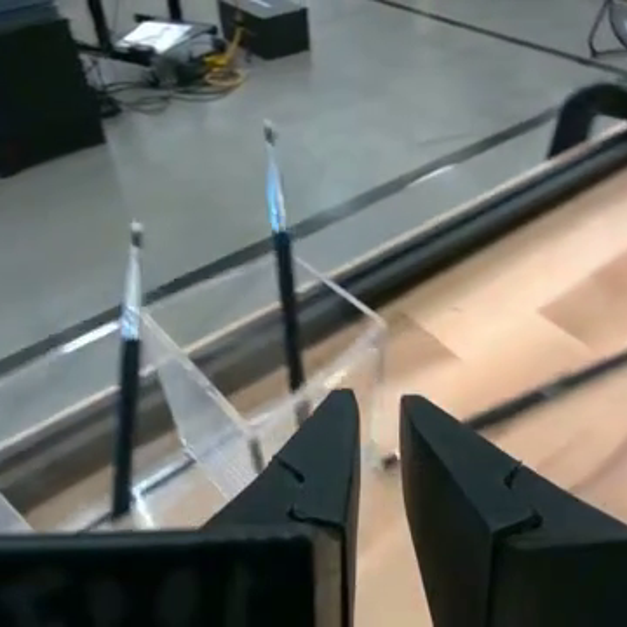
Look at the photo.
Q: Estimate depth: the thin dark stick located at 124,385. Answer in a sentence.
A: The camera is 18.1 cm from the thin dark stick located at 124,385.
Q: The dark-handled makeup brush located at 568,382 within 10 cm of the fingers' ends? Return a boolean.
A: false
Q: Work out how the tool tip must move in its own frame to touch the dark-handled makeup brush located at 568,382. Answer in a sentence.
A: Using the gripper's own axes, the move from the fingertips to the dark-handled makeup brush located at 568,382 is 9.8 cm to the right, 6.1 cm down and 13.8 cm forward.
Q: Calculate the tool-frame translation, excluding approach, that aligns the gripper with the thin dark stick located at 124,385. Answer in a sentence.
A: To center the thin dark stick located at 124,385 on the tool axis, the gripper moves 7.7 cm to the left and 2.7 cm down.
